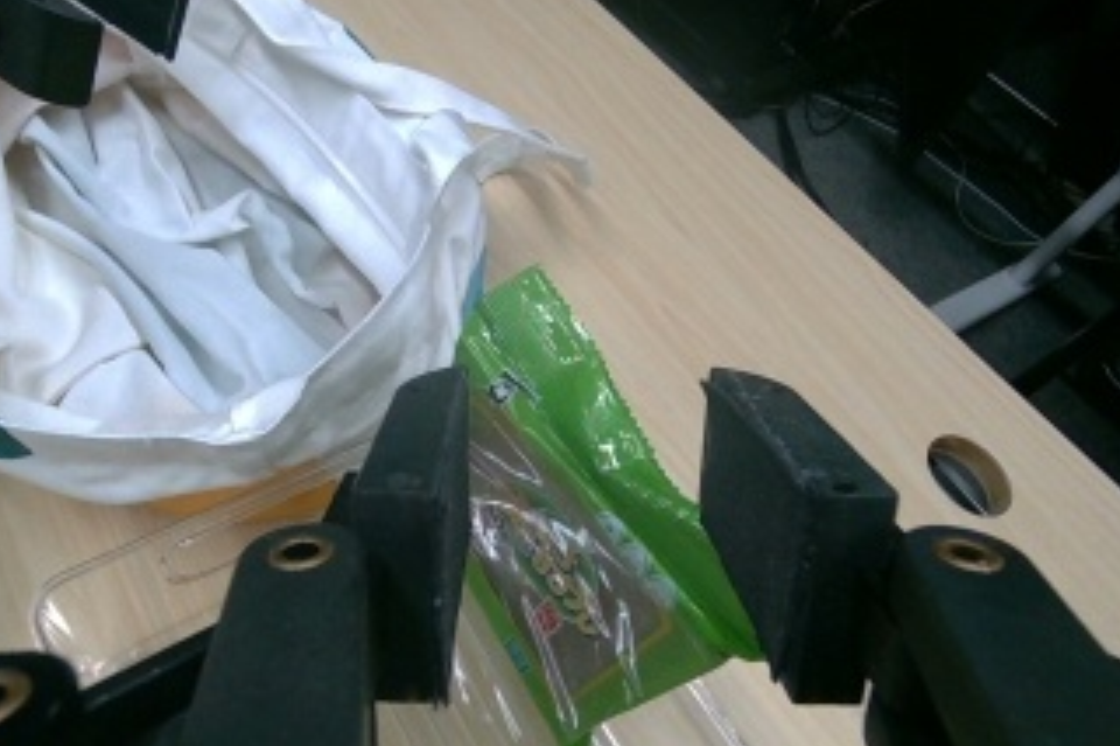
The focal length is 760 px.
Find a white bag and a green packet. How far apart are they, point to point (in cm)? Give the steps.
White bag: pixel (145, 281), depth ≈ 32.9 cm
Green packet: pixel (600, 586), depth ≈ 21.4 cm
Offset in the image plane ≈ 21.2 cm
Depth offset = 32.9 - 21.4 = 11.5 cm
Distance = sqrt(offset in the image plane^2 + depth offset^2) = sqrt(21.2^2 + 11.5^2) = 24.1 cm
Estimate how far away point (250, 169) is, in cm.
38.6
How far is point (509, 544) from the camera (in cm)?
25.7
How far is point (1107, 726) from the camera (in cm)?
4.9
